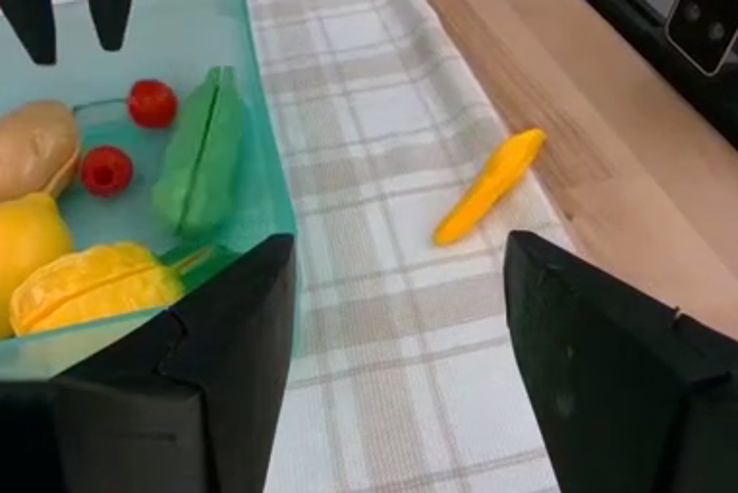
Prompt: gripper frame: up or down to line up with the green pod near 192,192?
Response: Down

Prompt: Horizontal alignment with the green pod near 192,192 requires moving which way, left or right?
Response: Left

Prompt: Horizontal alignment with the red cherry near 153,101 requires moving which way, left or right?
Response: Left

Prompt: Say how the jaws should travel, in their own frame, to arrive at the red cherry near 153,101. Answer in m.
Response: Left: 0.105 m, then down: 0.025 m, then forward: 0.206 m

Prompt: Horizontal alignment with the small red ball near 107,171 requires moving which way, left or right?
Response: Left

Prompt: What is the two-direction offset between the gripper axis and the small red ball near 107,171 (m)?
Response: Left: 0.118 m, then down: 0.048 m

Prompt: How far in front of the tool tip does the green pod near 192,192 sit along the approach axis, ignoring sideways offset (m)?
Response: About 0.135 m

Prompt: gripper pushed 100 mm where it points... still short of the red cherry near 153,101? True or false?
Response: True

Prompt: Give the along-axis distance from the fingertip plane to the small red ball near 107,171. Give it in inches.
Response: About 6.7 in

